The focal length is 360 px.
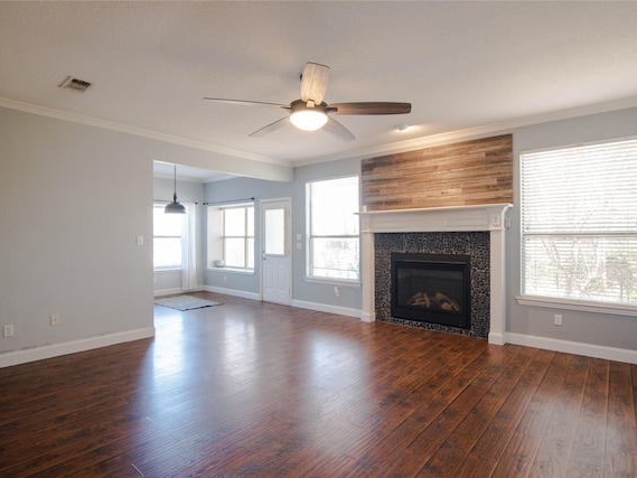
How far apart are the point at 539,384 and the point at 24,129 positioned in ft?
18.4

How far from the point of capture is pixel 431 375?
10.7 ft

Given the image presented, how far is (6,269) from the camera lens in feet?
12.3

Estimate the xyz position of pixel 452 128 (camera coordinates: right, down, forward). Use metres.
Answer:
(1.71, -1.40, 4.43)

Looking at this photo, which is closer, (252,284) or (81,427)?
(81,427)

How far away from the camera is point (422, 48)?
8.40 feet

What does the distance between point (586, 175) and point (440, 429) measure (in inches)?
126

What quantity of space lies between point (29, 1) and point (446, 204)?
172 inches

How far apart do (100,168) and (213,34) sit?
273 cm

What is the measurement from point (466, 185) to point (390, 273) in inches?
66.4

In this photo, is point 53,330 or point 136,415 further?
point 53,330

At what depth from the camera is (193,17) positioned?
2.25 metres

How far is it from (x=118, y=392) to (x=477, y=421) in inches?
113

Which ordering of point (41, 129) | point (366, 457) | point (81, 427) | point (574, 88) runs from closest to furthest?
point (366, 457)
point (81, 427)
point (574, 88)
point (41, 129)

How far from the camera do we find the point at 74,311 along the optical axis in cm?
416

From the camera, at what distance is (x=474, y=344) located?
4.19 meters

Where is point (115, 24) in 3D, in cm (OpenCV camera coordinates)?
(-130, -138, 234)

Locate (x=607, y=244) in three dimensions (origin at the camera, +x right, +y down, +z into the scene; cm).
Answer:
(306, 6, 363)

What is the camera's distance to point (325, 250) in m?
6.26

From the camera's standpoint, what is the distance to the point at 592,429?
7.61 ft

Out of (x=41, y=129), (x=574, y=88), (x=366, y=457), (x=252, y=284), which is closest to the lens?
(x=366, y=457)

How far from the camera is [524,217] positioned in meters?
4.15
